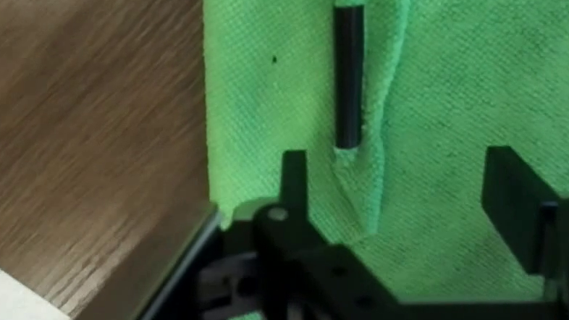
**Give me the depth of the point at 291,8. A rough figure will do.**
About 17 cm.

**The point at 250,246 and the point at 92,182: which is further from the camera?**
The farther one is the point at 92,182.

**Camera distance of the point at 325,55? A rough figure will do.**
Close to 18 cm.

